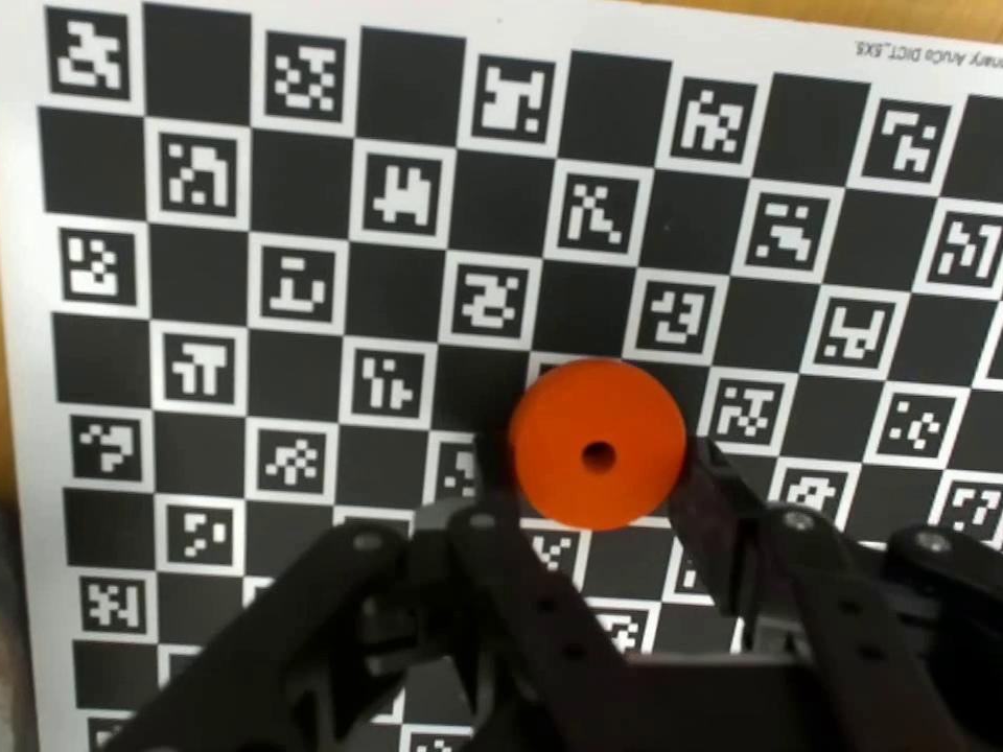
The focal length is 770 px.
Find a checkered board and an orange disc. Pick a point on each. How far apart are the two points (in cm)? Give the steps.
Checkered board: at (357, 205), depth ≈ 15.3 cm
Orange disc: at (595, 424), depth ≈ 15.5 cm
Offset in the image plane ≈ 6.5 cm
Depth offset = 15.5 − 15.3 = 0.2 cm
Straight-line distance = √(offset in the image plane² + depth offset²) = √(6.5² + 0.2²) = 6.5 cm
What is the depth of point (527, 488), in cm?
15.8
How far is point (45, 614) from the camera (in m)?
0.18
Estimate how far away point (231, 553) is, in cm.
17.6
